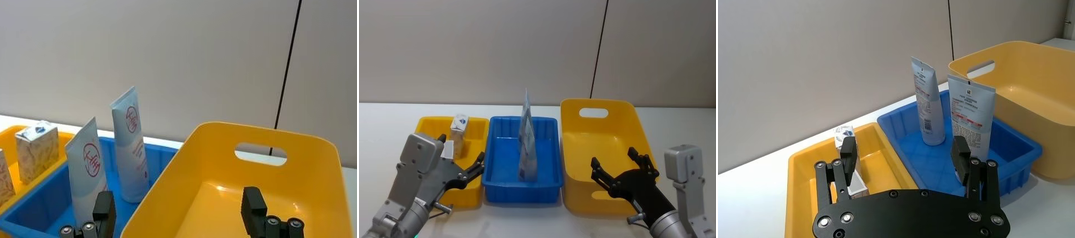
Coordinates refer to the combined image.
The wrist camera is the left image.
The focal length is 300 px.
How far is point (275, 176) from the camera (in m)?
0.44
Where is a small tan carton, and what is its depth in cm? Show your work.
Position in the image: (37, 152)
Endpoints: (17, 153), (57, 150)
Size in the image = sqrt((57 - 17)**2 + (153 - 150)**2) = 40 px
Physical size ~ 6.4 cm
Distance from the camera = focal length * physical size / size in the image = 300 * 6.4 / 40 = 48.0 cm
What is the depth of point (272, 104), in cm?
55.2
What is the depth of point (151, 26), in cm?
54.1
